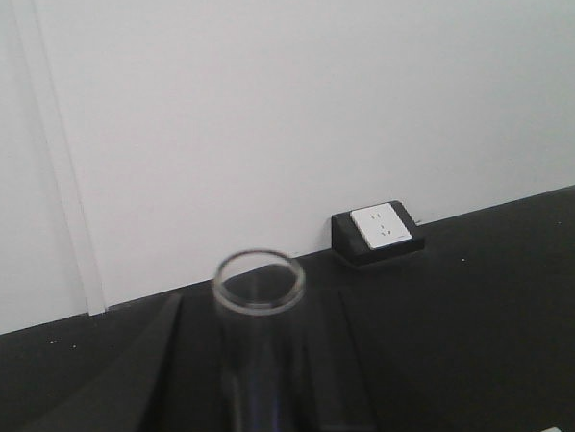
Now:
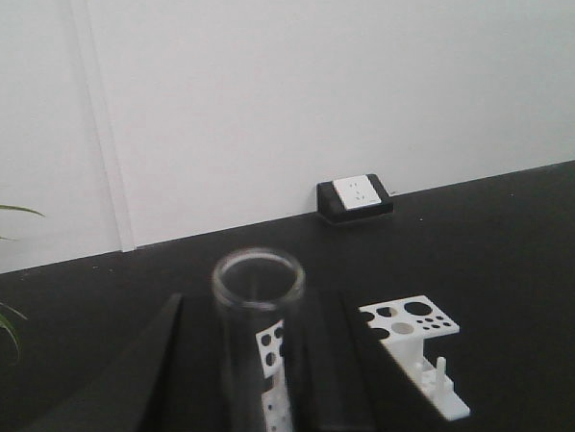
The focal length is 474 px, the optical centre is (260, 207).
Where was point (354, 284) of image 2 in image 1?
[404, 365]
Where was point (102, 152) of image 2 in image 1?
[59, 188]
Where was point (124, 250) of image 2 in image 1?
[91, 313]
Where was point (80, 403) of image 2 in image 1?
on the gripper
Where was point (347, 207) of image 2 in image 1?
[372, 246]
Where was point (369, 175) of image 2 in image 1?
[393, 203]
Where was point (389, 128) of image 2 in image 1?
[416, 146]
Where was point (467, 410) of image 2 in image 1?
out of view
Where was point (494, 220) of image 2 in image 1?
[553, 260]
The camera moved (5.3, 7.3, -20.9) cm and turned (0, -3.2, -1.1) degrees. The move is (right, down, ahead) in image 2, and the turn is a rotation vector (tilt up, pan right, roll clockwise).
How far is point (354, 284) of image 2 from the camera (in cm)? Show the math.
Match in image 1: (404, 365)
Lens distortion: small
Corrected for the turn = (404, 365) rotated by (0, 3.2, 1.1) degrees = (430, 371)
Disparity in y = 371 - 284 = 87 px
Pixels from centre = 371 - 207 = 164 px
Depth = (focal length × move down - pixels from centre × move ahead) / disparity = (474 × 7.3 - 164 × (-20.9)) / 87 = (3460.2 - (-3427.6)) / 87 = 6887.8 / 87 = 79.2 cm
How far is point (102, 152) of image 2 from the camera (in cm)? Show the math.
Match in image 1: (59, 188)
Lens distortion: small
Corrected for the turn = (59, 188) rotated by (0, 3.2, 1.1) degrees = (90, 185)
Disparity in y = 185 - 152 = 33 px
Pixels from centre = 185 - 207 = -22 px
Depth = (focal length × move down - pixels from centre × move ahead) / disparity = (474 × 7.3 - (-22) × (-20.9)) / 33 = (3460.2 - 459.8) / 33 = 3000.4 / 33 = 90.9 cm
